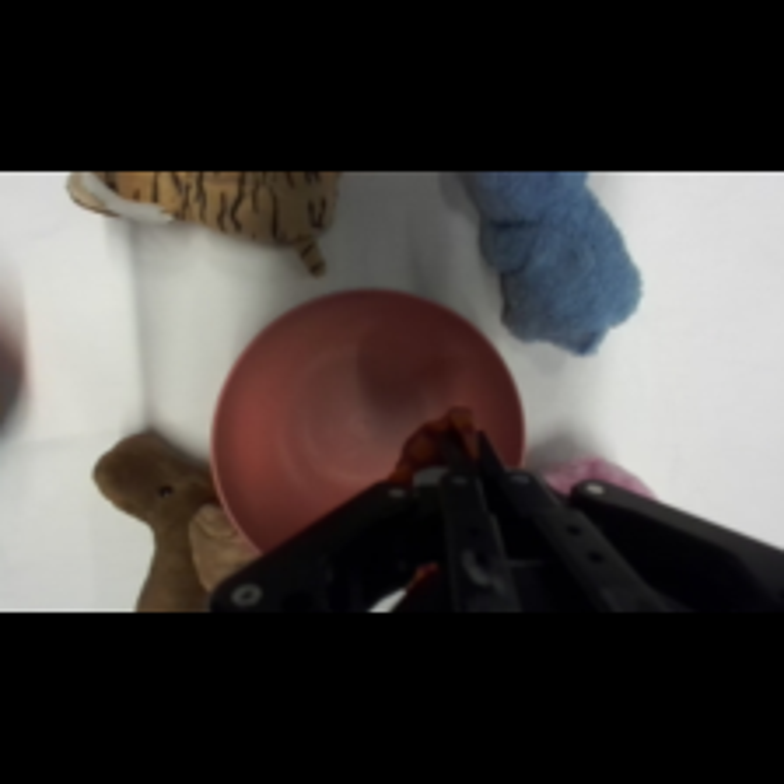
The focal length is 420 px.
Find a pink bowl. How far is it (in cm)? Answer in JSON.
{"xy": [323, 407], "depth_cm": 28.5}
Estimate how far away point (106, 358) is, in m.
0.269
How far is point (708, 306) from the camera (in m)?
0.313
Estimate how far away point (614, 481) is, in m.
0.264
